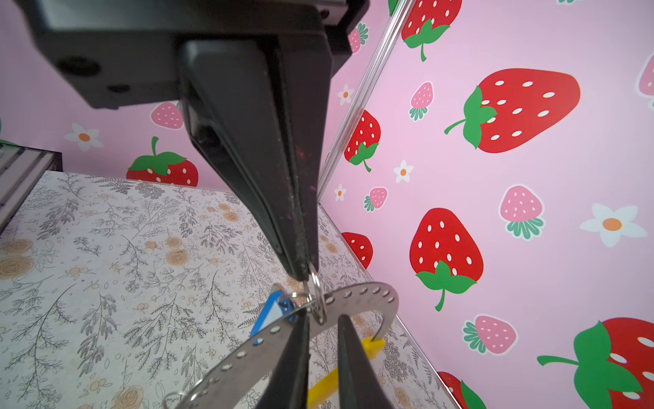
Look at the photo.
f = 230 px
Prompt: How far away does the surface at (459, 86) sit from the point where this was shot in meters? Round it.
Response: About 0.57m.

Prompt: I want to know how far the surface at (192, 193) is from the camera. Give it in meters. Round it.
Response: About 0.63m.

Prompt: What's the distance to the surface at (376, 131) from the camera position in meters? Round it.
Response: About 0.76m.

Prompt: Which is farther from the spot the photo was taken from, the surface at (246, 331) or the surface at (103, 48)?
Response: The surface at (246, 331).

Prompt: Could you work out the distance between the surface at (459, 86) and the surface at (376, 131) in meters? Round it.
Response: About 0.25m.

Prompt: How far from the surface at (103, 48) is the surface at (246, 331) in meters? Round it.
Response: About 0.43m.

